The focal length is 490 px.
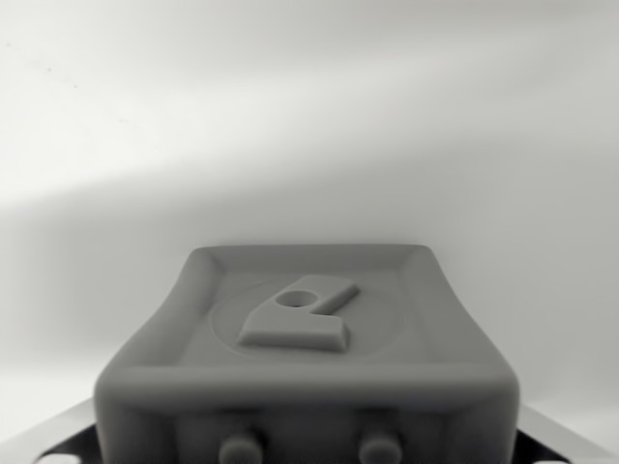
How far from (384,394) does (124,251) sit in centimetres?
7.4

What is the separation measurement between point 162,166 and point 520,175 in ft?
0.260

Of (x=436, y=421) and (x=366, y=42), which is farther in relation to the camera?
(x=366, y=42)

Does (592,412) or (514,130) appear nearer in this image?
(514,130)

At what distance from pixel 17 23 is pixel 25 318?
67 mm

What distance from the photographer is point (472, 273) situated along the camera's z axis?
115mm

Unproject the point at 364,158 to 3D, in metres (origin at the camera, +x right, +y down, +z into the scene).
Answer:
(0.010, -0.017, 0.108)

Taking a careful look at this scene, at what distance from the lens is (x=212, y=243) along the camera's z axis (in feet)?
0.373

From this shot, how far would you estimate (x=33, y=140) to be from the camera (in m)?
0.107

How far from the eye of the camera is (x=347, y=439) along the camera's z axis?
7.0 centimetres

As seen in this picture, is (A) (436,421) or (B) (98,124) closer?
(A) (436,421)

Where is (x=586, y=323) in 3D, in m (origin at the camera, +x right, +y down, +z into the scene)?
(0.065, 0.022, 0.119)

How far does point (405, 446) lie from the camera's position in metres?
0.071

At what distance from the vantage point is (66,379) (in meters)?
0.125

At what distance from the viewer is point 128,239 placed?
0.114m

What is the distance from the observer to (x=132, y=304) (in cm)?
11.9

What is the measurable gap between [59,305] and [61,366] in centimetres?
1.7
